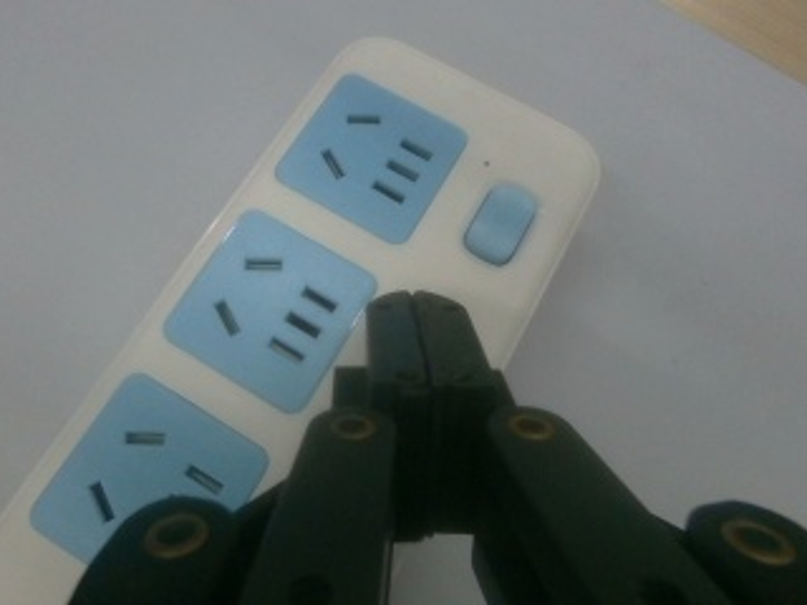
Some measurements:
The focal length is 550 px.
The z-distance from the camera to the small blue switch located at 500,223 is 12.4 cm.
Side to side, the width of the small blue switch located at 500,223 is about 1.2 cm.
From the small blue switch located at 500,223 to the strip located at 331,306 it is 4.3 cm.
